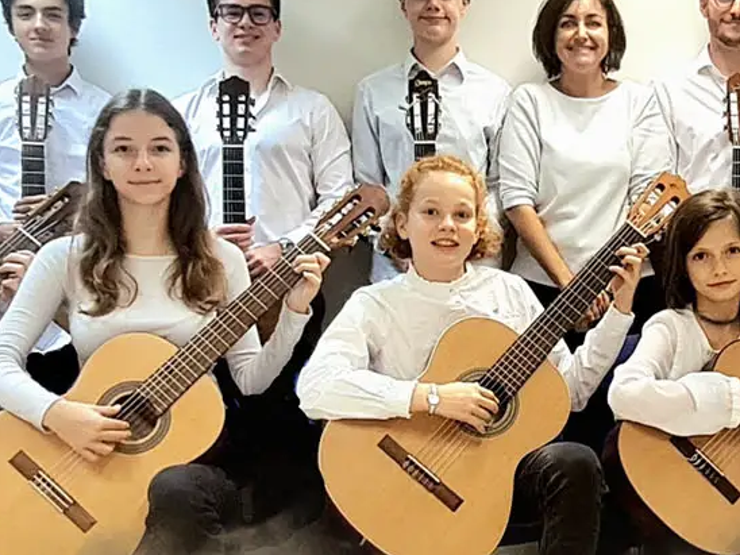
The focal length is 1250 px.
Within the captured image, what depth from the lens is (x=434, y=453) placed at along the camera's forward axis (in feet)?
6.84

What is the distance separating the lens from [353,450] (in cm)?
212

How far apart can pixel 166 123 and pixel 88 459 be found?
60cm

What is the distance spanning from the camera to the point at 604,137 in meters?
2.32

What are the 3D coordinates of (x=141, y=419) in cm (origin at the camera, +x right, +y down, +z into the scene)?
(-37, 24, 220)

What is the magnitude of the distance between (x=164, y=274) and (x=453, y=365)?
53cm

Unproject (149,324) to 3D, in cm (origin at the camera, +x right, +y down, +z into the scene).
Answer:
(-37, 8, 225)

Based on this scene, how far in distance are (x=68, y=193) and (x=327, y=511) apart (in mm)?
741

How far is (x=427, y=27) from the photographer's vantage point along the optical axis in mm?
2358

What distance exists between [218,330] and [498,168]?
1.96 feet

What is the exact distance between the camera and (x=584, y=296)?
2130 mm

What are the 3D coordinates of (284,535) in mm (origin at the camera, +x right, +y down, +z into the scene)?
(-144, 445, 2200)

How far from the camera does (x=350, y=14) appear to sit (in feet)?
7.93

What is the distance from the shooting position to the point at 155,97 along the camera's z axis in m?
2.37

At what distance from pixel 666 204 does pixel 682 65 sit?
0.31 meters

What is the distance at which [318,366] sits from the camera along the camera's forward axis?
7.15ft

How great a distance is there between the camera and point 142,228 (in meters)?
2.31

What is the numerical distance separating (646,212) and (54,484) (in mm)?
1101
